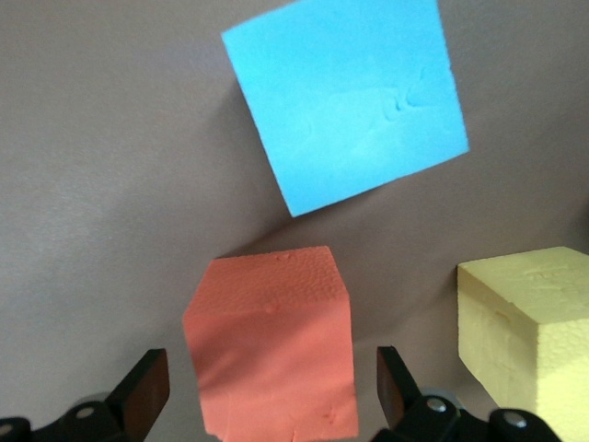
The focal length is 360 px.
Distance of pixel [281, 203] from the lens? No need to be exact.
17cm.
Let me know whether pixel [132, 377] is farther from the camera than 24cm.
Nope.
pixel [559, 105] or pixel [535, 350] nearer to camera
Pixel [535, 350].
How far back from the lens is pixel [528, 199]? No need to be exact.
18cm.
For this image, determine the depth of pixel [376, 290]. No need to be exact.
19cm.
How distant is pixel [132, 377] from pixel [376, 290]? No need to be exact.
12cm.
